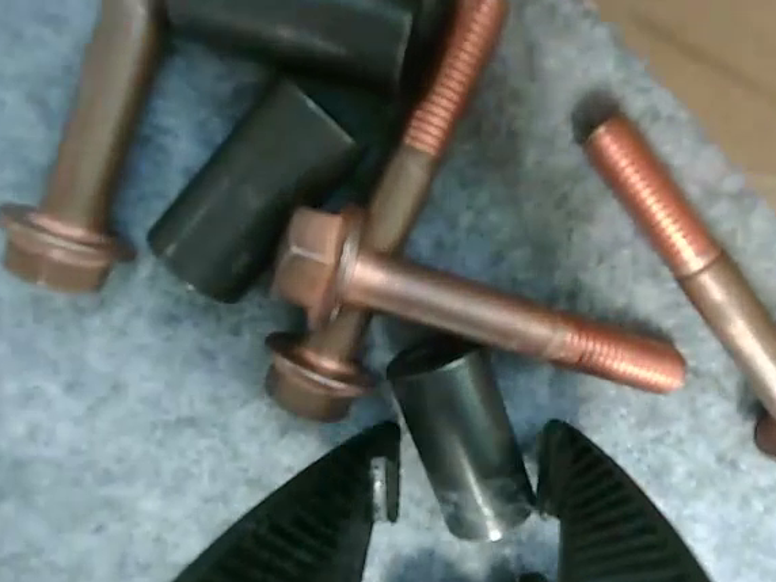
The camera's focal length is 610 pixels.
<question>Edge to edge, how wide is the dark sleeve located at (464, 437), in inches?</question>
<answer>~0.7in</answer>
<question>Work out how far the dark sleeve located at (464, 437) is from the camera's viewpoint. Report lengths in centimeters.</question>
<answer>~10.7cm</answer>
